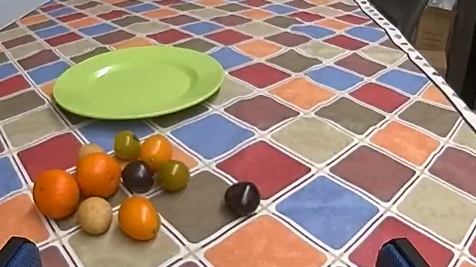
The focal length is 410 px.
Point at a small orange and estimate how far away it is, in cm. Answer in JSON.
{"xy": [138, 219], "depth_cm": 28.9}
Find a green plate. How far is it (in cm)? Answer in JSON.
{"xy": [153, 79], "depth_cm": 54.2}
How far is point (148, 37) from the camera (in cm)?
72.6
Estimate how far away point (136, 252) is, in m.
0.28
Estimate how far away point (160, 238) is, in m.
0.30
